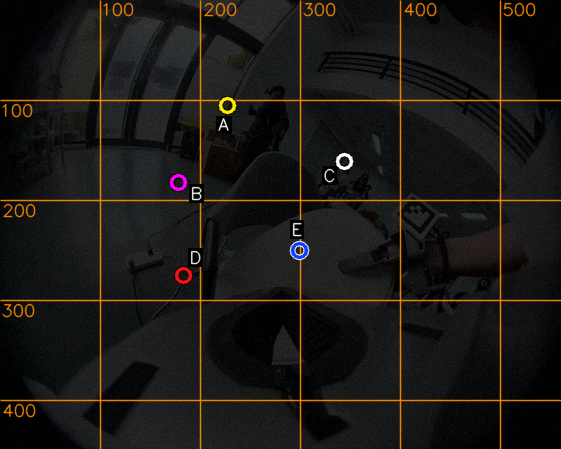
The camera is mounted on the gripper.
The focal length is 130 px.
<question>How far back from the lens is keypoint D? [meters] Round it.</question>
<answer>0.6 m</answer>
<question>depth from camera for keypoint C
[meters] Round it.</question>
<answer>5.4 m</answer>
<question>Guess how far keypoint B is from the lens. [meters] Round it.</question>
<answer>1.3 m</answer>
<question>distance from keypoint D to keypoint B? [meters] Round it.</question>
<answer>1.3 m</answer>
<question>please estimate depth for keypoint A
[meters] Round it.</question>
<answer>2.0 m</answer>
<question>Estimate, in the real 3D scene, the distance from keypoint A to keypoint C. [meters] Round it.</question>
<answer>5.2 m</answer>
